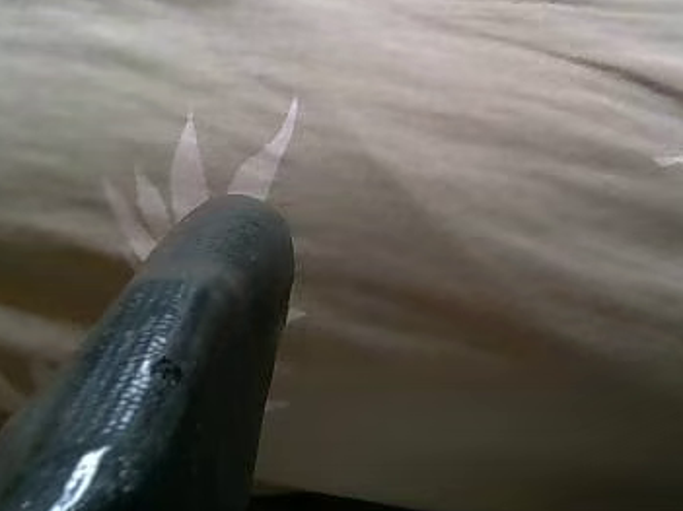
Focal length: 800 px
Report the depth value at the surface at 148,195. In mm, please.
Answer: 216 mm
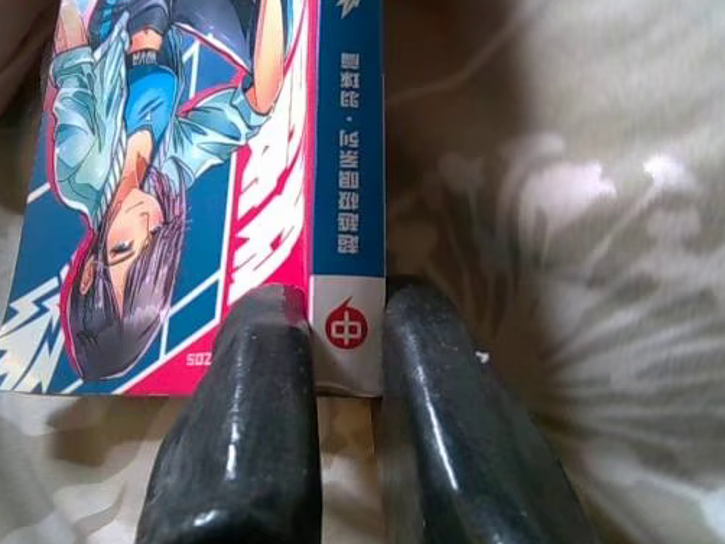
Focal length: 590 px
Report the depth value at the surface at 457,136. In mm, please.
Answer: 113 mm
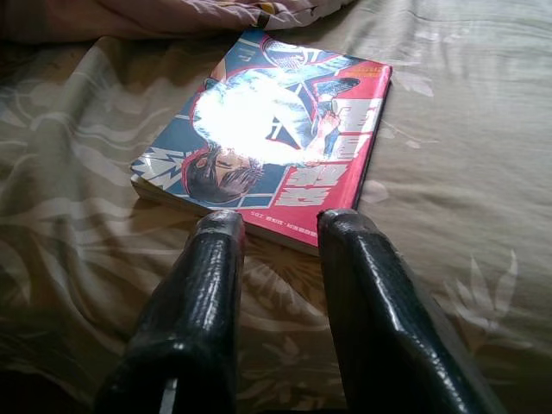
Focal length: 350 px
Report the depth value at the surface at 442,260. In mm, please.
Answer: 224 mm
